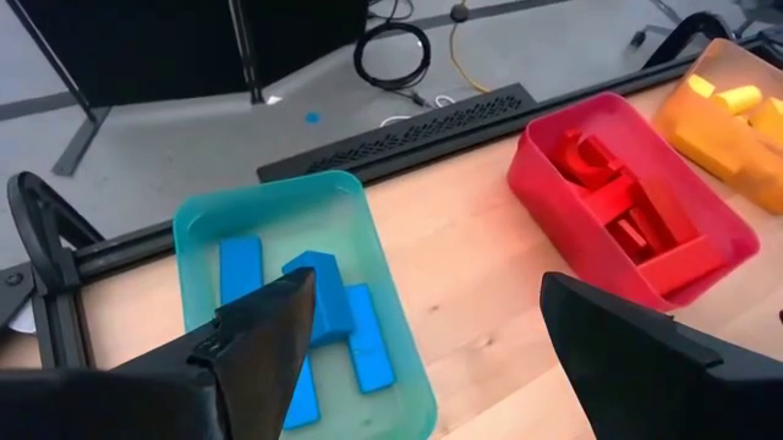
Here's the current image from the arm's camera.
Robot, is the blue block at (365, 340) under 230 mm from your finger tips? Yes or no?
yes
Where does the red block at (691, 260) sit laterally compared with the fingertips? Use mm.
right by 233 mm
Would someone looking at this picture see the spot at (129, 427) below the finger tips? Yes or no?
yes
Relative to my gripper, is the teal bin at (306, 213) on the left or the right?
left
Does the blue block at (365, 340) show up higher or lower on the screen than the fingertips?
lower
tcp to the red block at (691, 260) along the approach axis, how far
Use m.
0.197 m
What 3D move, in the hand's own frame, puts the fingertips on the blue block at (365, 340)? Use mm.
left by 31 mm / down by 119 mm / forward by 140 mm
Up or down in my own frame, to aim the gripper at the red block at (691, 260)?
down
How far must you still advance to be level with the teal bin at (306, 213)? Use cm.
21.0 cm
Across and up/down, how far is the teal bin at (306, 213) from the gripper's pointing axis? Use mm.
left by 83 mm / down by 47 mm
